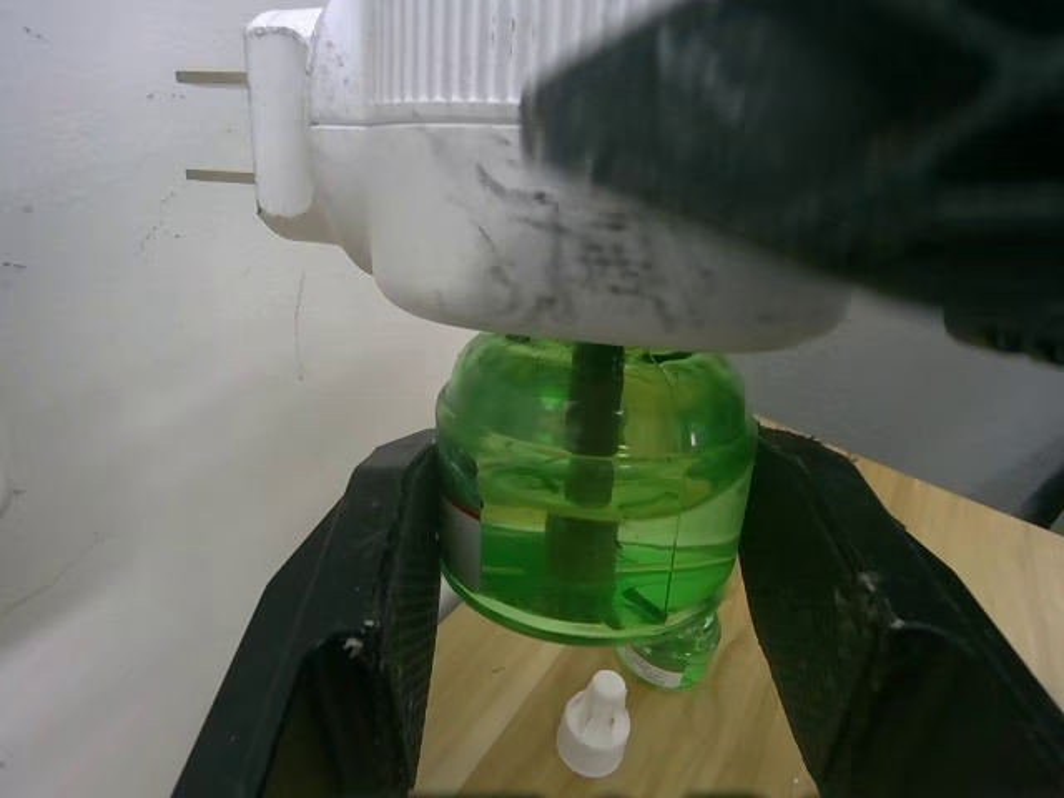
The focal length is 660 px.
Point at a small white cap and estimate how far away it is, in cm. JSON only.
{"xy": [594, 727], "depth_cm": 25.2}
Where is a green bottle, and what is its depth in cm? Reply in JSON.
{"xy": [591, 497], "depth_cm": 7.2}
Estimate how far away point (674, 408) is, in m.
0.071
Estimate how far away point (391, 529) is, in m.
0.067
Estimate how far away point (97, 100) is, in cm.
11.9
